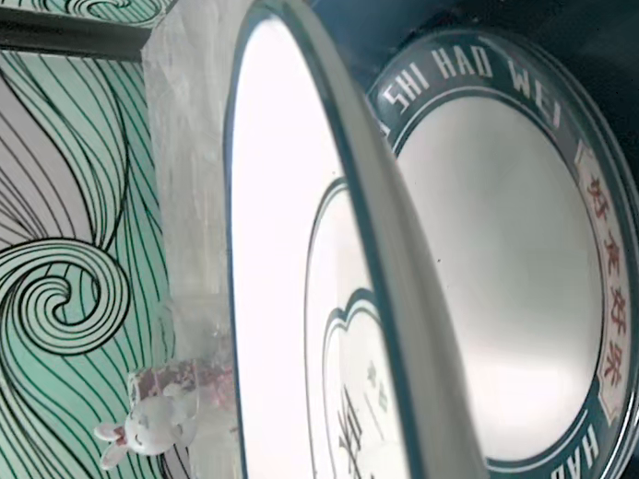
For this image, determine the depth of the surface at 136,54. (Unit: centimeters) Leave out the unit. 78.2
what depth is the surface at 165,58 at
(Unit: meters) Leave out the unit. 0.685
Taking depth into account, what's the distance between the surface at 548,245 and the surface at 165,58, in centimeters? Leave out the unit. 54.5
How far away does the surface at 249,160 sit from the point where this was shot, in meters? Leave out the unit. 0.201
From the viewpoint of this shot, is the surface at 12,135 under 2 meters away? Yes.
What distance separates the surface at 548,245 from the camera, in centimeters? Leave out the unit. 22.0
